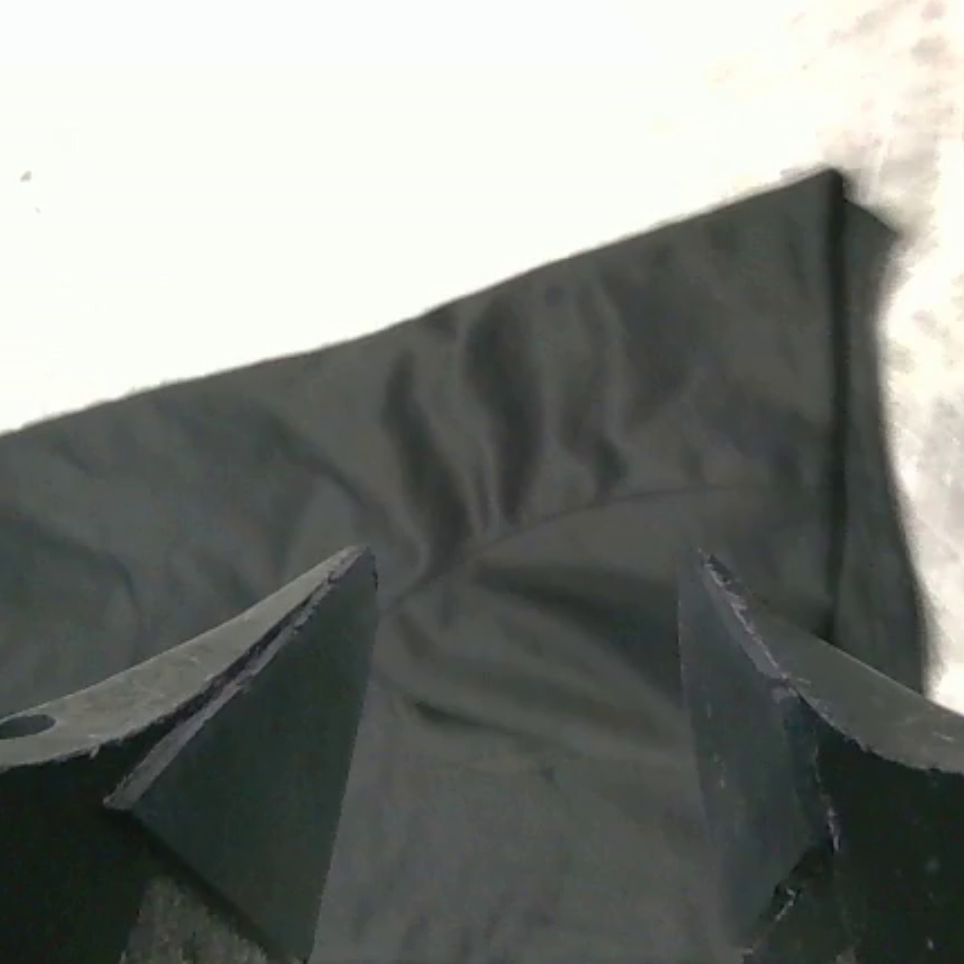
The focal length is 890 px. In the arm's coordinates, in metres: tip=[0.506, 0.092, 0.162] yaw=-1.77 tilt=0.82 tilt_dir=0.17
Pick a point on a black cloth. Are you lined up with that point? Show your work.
Black cloth: pixel (659, 396)
Where the gripper would land if lowered vertically: (706, 468)
Error right in the image ≈ -0.016 m
Error up in the image ≈ 0.022 m
Image right, in the arm's axes = (cos(yaw), sin(yaw)) = (cos(-1.77), sin(-1.77)) = (-0.198, -0.980)
Image up, in the arm's axes = (-sin(yaw), cos(yaw)) = (0.980, -0.198)
Move = error right × image right + error up × image up = -0.016 × (-0.198, -0.980) + 0.022 × (0.980, -0.198) = (0.025, 0.011) m
Goal = tip + move = (0.506, 0.092) + (0.025, 0.011) = (0.531, 0.103) m
Distance to move = √(0.025² + 0.011²) = 0.027 m
Lined up (within 0.02 m)? 0.027 ≥ 0.02, so no
